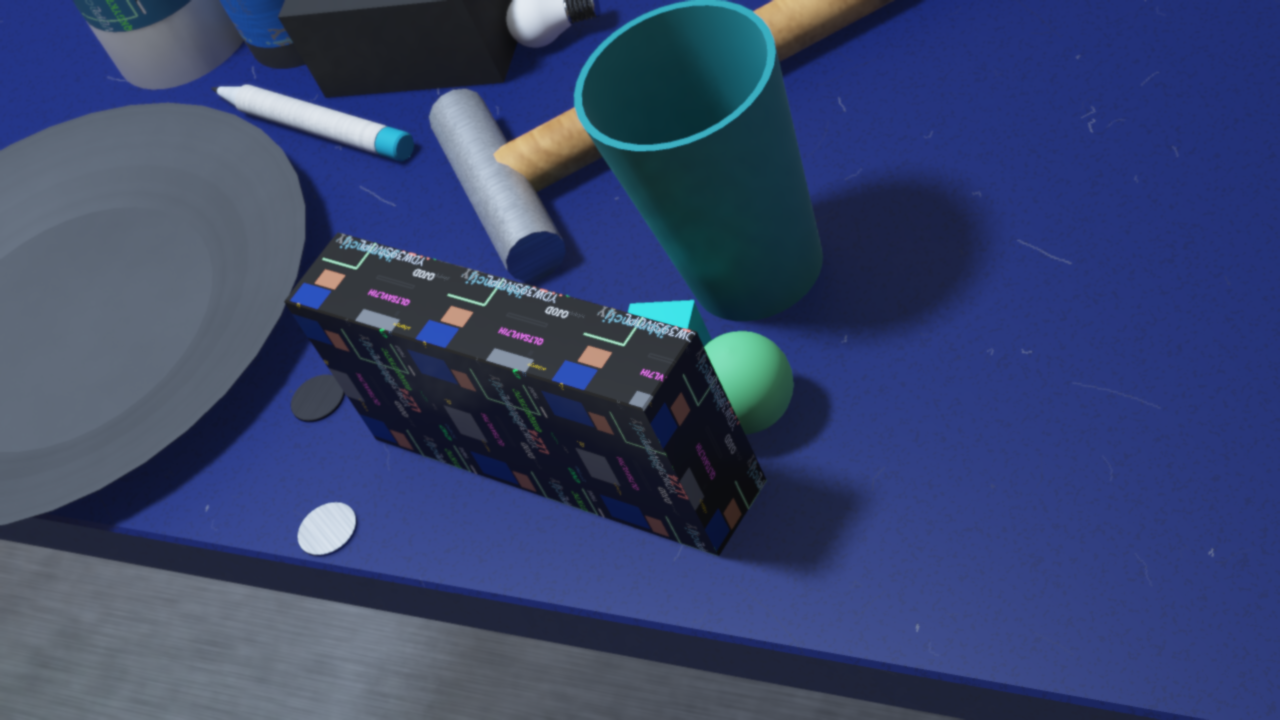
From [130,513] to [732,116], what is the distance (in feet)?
1.060

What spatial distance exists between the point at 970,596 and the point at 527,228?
0.265m

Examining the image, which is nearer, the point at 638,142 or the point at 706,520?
the point at 706,520

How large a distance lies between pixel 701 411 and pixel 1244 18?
0.304 m

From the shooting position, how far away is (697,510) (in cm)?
83.9

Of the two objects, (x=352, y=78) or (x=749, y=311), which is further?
(x=352, y=78)

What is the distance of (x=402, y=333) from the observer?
2.810ft

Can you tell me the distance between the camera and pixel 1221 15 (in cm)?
95.5

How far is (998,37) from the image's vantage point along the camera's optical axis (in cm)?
98.9

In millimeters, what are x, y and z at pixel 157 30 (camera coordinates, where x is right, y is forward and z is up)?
(-237, 1130, 162)

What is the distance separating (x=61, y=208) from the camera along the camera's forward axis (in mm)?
1113

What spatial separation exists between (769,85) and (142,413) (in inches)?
12.93

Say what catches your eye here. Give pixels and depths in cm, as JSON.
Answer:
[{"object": "coin", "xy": [327, 529], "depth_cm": 93.0}, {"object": "marker", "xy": [320, 121], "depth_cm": 108.2}]

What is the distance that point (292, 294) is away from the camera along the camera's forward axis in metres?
0.890

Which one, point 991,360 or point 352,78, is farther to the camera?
point 352,78

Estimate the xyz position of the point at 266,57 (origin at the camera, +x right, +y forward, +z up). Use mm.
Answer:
(-184, 1135, 149)

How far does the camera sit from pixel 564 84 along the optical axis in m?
1.062

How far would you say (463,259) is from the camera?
3.309 feet
